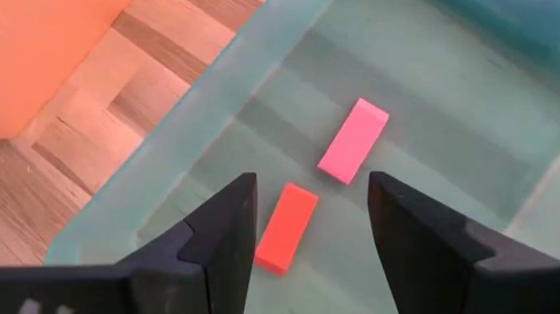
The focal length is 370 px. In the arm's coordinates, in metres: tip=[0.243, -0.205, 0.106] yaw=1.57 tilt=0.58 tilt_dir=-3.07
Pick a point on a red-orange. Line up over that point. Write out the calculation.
Red-orange: at (286, 227)
Where the gripper would land: (310, 196)
Gap right in the picture ~ -0.013 m
Gap up in the picture ~ -0.017 m
Picture right, in the arm's axes = (cos(yaw), sin(yaw)) = (cos(1.57), sin(1.57)) = (0.001, 1.000)
Picture up, in the arm's axes = (-sin(yaw), cos(yaw)) = (-1.000, 0.001)
Move = gap right * picture right + gap up * picture up = -0.013 * (0.001, 1.000) + (-0.017) * (-1.000, 0.001) = (0.017, -0.013) m
Goal = tip + move = (0.243, -0.205) + (0.017, -0.013) = (0.260, -0.218) m
Distance to move = sqrt(0.017**2 + (-0.013)**2) = 0.021 m
Lined up to begin with (within 0.02 m)? 0.021 >= 0.02, so no
